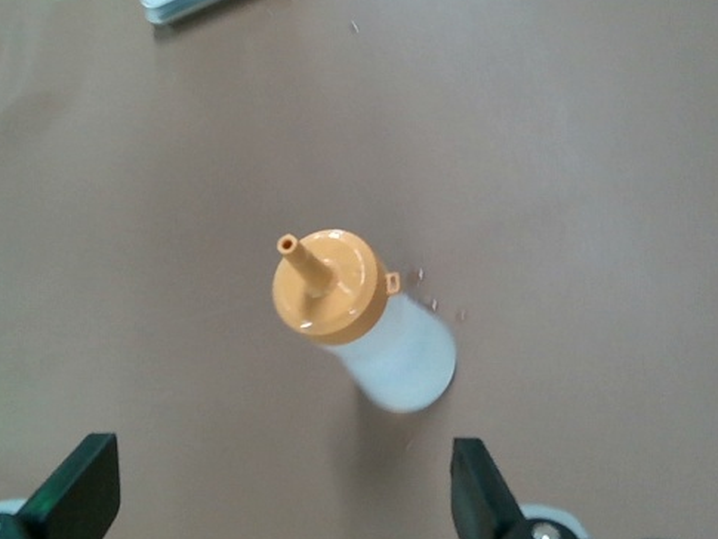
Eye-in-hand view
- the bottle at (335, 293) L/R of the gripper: Right.
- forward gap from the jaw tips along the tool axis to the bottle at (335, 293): 0.10 m.
